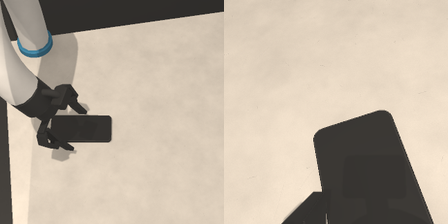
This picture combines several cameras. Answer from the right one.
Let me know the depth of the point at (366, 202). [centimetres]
It's roughly 12.8 cm from the lens.
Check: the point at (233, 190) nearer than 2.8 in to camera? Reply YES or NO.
NO.
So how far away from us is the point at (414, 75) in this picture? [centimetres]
About 18.1 cm.
